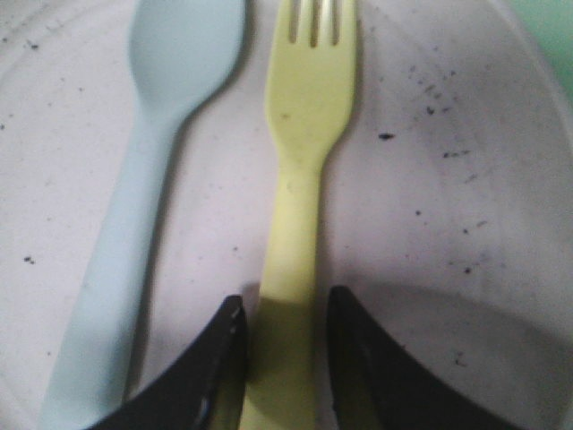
### Estimate how far from the lens point <333, 390> is. Report lengths in cm. No need to be exact.
From the lens, point <333, 390> is about 11 cm away.

### Could you estimate how far the fork near <301, 179> is from the camera? Report lengths in cm. No need to be exact.
Seen from the camera, the fork near <301, 179> lies at a depth of 12 cm.

### Point <370, 332> or point <331, 155>, farther from camera?
Ranking point <370, 332> and point <331, 155> by depth, the farther comes out as point <331, 155>.

### Depth of point <538, 306> from the viewer? Report lengths in cm. No need to be exact.
In this image, the depth of point <538, 306> is roughly 12 cm.

### Give an estimate of the distance between point <564, 355> and the fork near <301, 179>. Report lengths in cm. No need to be exact.
The distance separating point <564, 355> and the fork near <301, 179> is roughly 8 cm.

